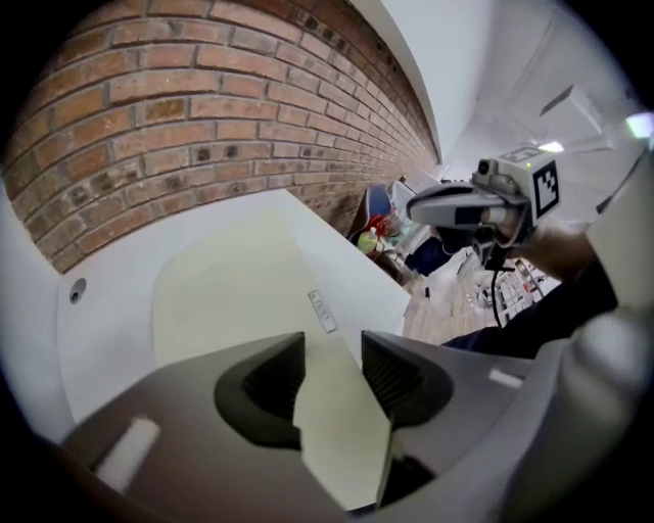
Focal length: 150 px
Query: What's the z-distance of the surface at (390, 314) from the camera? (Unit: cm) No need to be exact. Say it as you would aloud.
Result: thirty-six centimetres
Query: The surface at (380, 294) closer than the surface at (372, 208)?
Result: yes
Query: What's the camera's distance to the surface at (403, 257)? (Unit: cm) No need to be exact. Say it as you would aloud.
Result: one hundred six centimetres
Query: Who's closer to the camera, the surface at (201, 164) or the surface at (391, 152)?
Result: the surface at (201, 164)
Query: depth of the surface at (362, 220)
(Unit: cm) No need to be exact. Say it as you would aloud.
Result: eighty-seven centimetres
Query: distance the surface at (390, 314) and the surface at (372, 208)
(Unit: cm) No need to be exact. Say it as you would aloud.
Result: seventy centimetres
